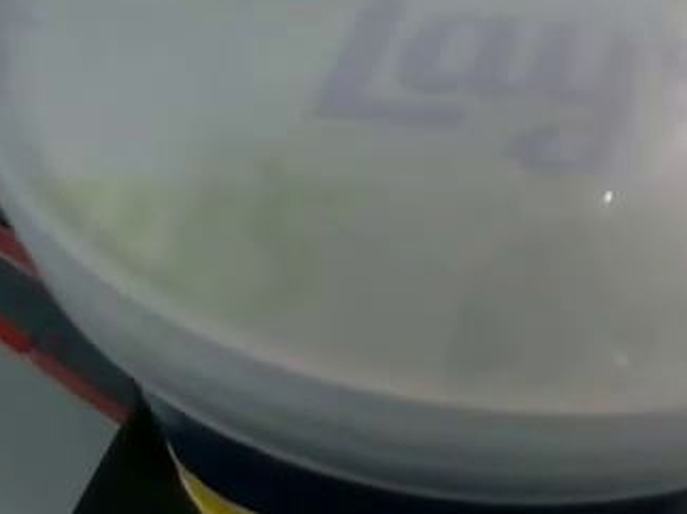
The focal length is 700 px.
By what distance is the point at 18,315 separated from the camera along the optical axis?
4.151ft

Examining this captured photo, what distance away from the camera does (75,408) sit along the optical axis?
1226 millimetres

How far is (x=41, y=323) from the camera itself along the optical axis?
1.248 metres

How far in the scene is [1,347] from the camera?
1305mm
